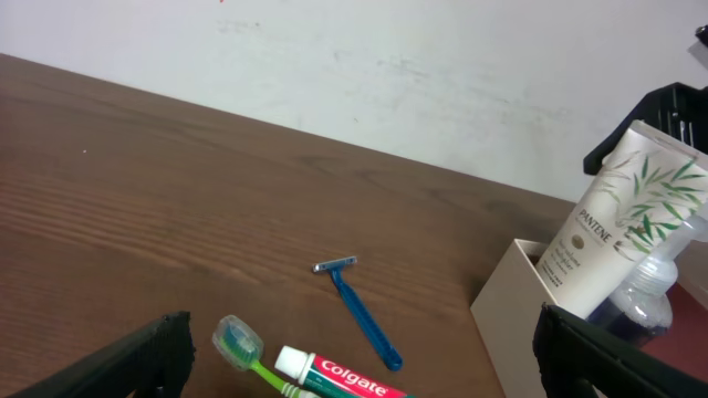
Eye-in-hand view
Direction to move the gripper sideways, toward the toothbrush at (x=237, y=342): left.
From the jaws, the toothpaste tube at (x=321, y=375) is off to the left as seen in the photo.
